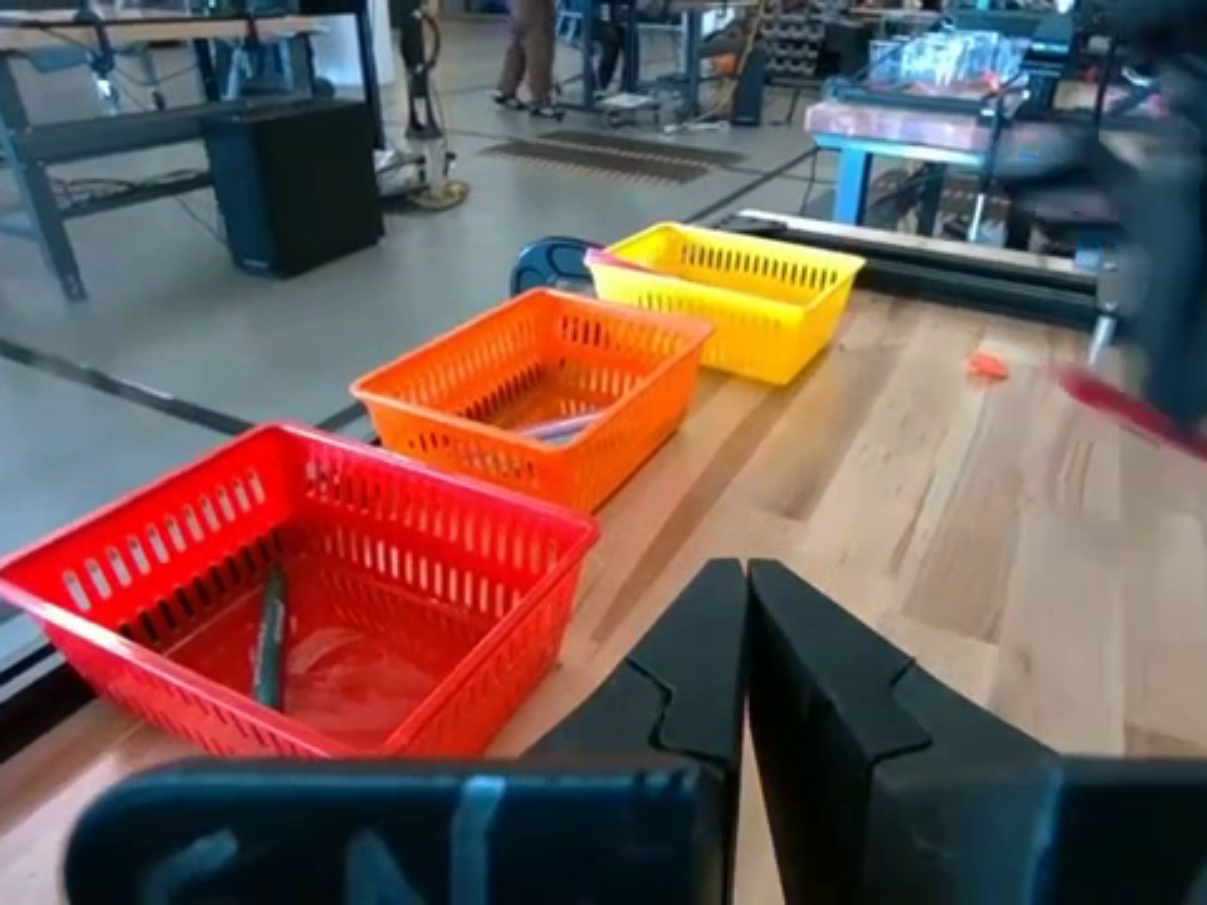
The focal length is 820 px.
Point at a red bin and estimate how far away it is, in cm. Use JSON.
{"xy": [300, 592], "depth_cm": 31.3}
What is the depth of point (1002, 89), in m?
1.546
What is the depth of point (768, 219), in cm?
75.2
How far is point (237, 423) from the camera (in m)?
2.128
